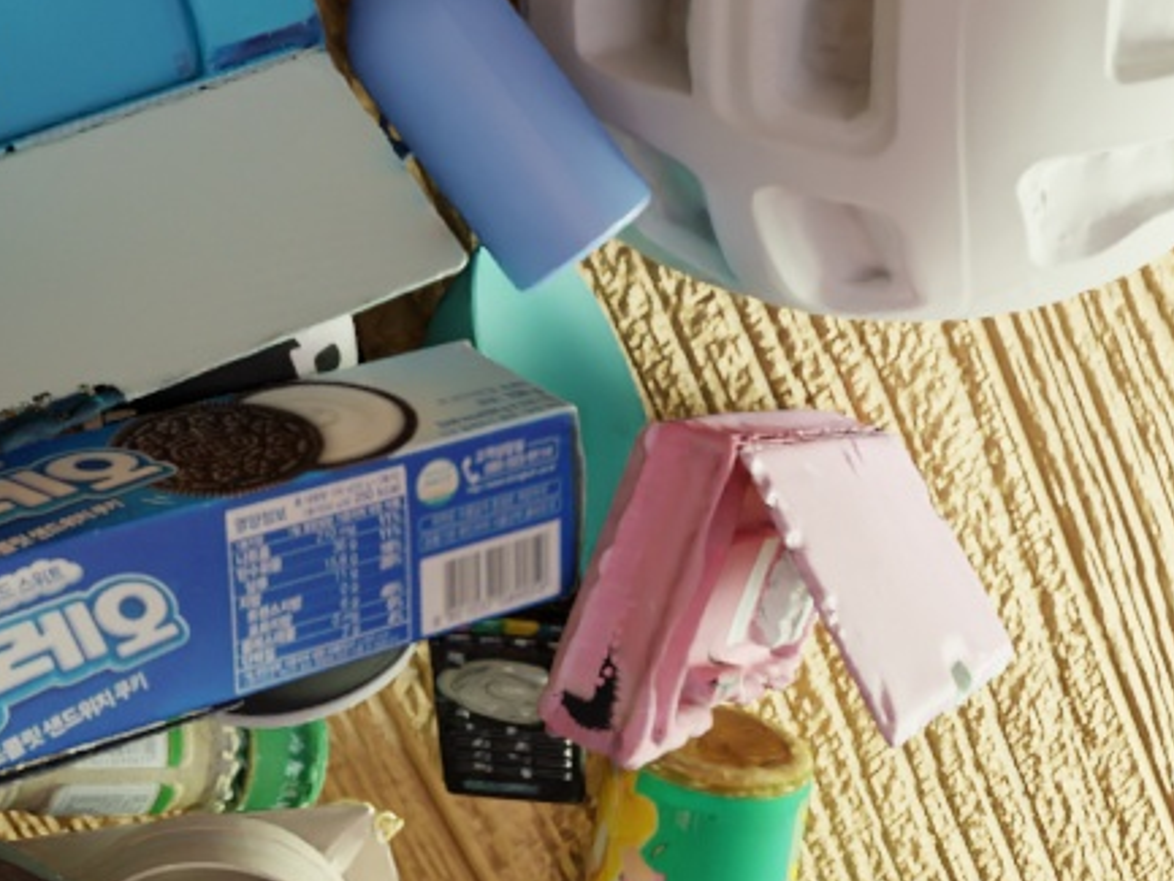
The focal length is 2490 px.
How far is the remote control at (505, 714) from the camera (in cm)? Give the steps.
Opposite edges: (546, 602), (546, 803)
True size parallel to the image plane ≈ 6.0 cm
Size in pixels = 803 - 602 = 201 px
Distance from the camera = focal length * true size / size in pixels = 2490 * 6.0 / 201 = 74.3 cm
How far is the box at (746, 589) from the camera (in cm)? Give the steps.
Opposite edges: (557, 651), (1013, 651)
True size parallel to the image plane ≈ 13.2 cm
Size in pixels = 1013 - 557 = 456 px
Distance from the camera = focal length * true size / size in pixels = 2490 * 13.2 / 456 = 72.1 cm
